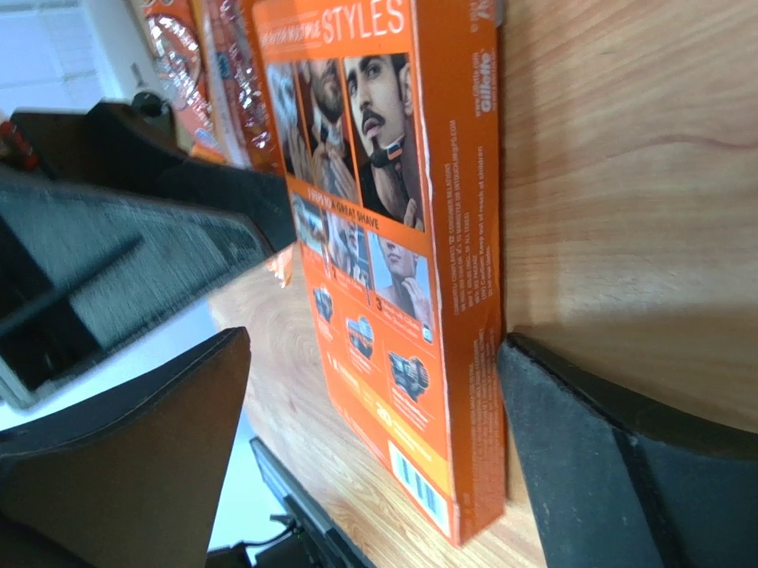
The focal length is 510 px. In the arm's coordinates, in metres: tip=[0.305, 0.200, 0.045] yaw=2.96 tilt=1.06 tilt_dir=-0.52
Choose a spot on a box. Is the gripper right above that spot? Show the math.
Box: at (380, 64)
Going straight down, the gripper lands at: (400, 331)
Error right in the image ≈ -0.008 m
Error up in the image ≈ 0.074 m
Image right, in the arm's axes = (cos(yaw), sin(yaw)) = (cos(2.96), sin(2.96)) = (-0.984, 0.181)
Image up, in the arm's axes = (-sin(yaw), cos(yaw)) = (-0.181, -0.984)
Move = error right × image right + error up × image up = -0.008 × (-0.984, 0.181) + 0.074 × (-0.181, -0.984) = (-0.006, -0.074) m
Target = tip + move = (0.305, 0.200) + (-0.006, -0.074) = (0.299, 0.126) m
Length of the move = √((-0.006)² + (-0.074)²) = 0.074 m
Lined up (within 0.02 m)? 0.074 ≥ 0.02, so no
